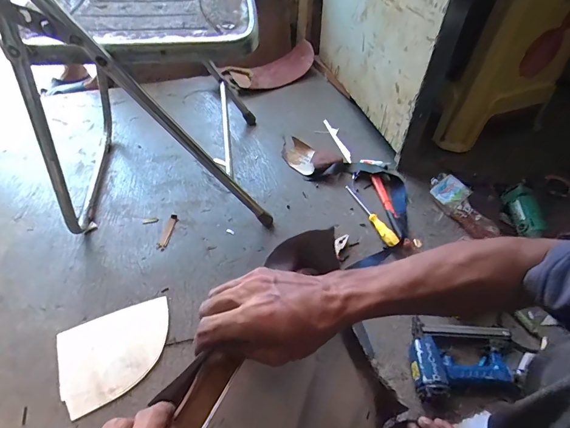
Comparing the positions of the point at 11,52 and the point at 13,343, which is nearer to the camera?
the point at 11,52

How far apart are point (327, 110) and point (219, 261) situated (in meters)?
0.594

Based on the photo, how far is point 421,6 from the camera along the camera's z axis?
2.218ft

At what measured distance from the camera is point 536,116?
0.958 meters

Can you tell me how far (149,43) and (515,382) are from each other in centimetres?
80.4

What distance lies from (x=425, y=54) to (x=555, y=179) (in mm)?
568

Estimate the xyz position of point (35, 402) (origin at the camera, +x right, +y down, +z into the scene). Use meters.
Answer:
(-0.413, 0.313, 0.564)

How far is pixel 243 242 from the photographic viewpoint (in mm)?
775

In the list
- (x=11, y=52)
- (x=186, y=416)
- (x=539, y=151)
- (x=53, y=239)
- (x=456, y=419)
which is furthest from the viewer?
(x=539, y=151)

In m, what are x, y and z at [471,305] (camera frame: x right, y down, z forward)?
(0.186, 0.091, 0.340)

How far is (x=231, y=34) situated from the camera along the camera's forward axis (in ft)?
1.657

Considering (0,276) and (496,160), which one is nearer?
(0,276)

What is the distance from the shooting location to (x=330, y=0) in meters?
0.981

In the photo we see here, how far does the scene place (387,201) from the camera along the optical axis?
2.786 ft

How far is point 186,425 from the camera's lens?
0.271m

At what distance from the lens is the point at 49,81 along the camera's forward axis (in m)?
1.227

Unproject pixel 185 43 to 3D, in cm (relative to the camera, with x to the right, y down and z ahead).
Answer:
(-14.4, -24.6, 49.1)

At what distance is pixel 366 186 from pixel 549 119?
0.616 m

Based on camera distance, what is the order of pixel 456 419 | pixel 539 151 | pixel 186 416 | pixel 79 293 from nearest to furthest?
pixel 186 416
pixel 456 419
pixel 79 293
pixel 539 151

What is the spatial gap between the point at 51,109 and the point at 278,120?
0.704 m

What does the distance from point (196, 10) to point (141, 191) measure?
0.459 m

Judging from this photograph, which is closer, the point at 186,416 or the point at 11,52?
the point at 186,416

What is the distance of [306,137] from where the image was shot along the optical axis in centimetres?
100.8
